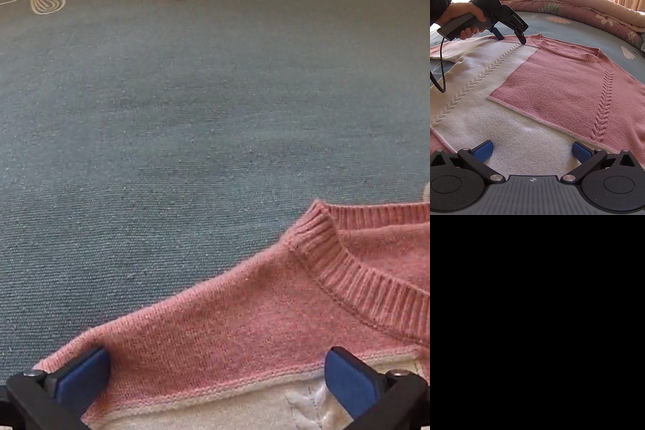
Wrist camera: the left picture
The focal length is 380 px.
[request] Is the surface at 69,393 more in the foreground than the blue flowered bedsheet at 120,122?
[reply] yes
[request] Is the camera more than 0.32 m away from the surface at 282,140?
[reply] no
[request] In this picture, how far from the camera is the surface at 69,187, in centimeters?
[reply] It's 20.2 cm away.
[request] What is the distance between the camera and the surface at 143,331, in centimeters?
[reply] It's 14.0 cm away.
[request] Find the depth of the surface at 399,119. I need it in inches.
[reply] The surface at 399,119 sits about 10.5 in away.
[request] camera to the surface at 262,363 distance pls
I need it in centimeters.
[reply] The surface at 262,363 sits about 14.4 cm away.
